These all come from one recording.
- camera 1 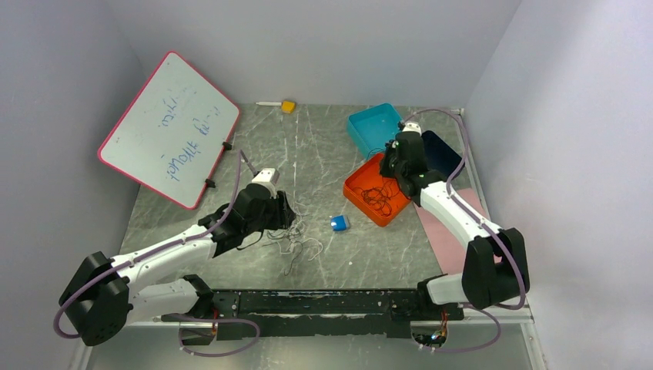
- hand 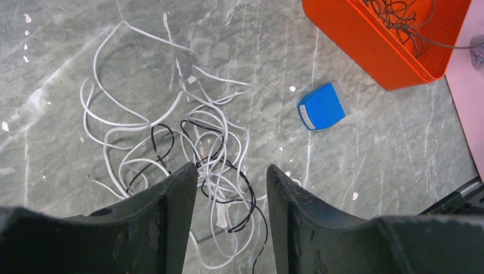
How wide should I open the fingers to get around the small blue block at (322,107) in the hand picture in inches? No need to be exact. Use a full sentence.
To fit around the small blue block at (322,107) in the hand picture, the fingers should spread 2 in.
